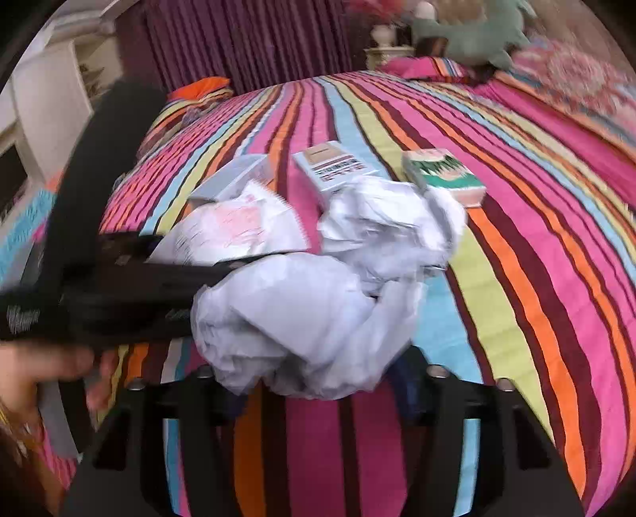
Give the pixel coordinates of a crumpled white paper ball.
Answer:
<301, 318>
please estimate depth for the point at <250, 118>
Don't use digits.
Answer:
Fifty-two centimetres
